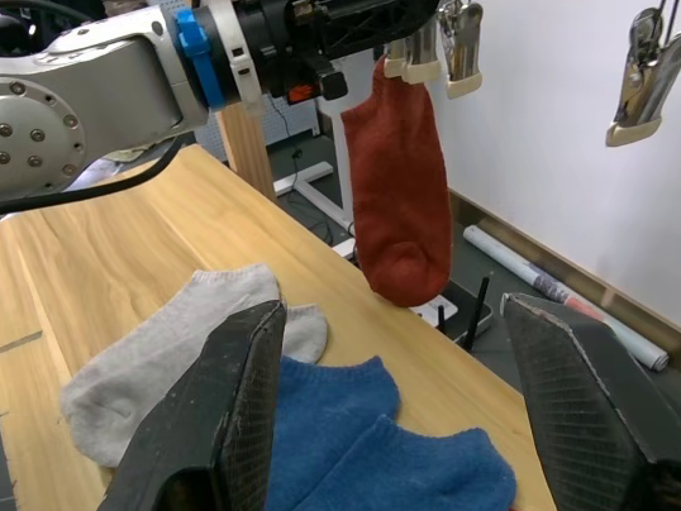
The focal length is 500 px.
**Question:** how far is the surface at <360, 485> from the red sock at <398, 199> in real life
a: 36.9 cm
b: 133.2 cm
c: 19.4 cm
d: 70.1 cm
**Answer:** c: 19.4 cm

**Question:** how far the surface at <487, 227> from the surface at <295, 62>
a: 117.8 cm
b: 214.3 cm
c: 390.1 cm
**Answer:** a: 117.8 cm

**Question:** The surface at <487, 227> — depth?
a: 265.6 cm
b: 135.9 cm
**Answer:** b: 135.9 cm

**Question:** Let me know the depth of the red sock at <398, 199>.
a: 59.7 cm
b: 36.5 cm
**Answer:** b: 36.5 cm

